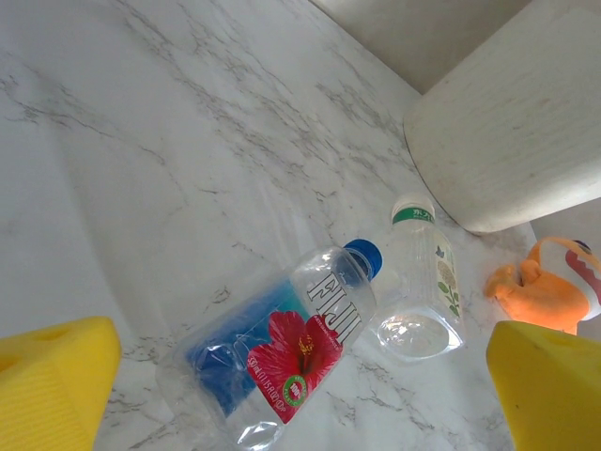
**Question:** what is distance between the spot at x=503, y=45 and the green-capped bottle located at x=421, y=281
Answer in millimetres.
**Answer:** 313

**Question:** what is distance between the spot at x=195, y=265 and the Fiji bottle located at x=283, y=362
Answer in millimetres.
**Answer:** 84

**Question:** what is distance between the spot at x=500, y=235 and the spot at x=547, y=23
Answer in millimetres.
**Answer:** 308

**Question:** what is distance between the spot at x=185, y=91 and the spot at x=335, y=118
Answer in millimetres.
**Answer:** 176

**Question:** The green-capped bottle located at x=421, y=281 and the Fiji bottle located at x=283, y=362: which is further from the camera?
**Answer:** green-capped bottle

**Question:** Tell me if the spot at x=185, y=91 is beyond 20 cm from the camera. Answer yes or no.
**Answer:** yes

